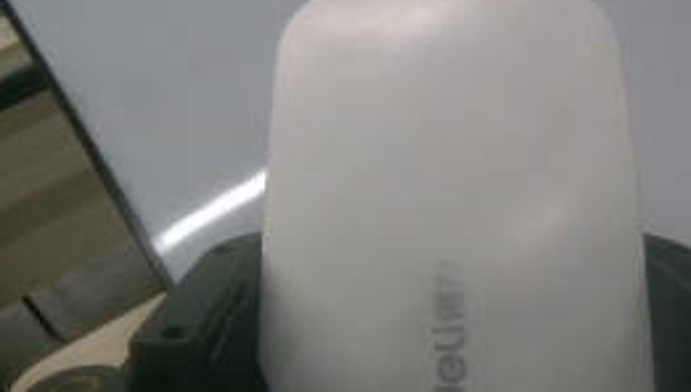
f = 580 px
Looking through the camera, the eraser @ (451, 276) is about 0.087 m away.
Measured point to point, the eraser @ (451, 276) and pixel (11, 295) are 1.599 m apart.
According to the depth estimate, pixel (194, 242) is 0.176 m from the camera.
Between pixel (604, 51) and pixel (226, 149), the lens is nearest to pixel (604, 51).
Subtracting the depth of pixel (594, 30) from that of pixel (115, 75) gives 0.085 m.
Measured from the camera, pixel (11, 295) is 1.439 m away.
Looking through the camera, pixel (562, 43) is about 0.100 m away.
